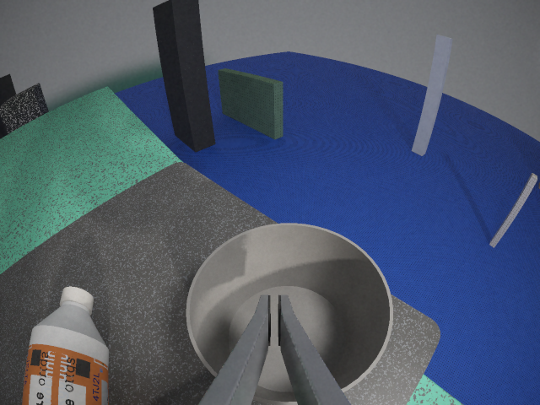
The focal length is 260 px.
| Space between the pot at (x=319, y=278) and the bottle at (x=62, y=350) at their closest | 0.082 m |
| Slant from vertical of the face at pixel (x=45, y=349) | 81° |
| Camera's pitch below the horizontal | 41° |
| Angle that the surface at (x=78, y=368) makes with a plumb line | 35° |
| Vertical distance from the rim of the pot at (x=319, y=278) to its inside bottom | 0.063 m |
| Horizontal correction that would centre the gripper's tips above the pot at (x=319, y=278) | 0.013 m |
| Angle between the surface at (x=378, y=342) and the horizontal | 83° |
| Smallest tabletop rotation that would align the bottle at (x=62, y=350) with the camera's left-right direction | 76° |
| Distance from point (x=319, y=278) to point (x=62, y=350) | 0.201 m |
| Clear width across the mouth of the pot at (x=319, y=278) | 0.117 m |
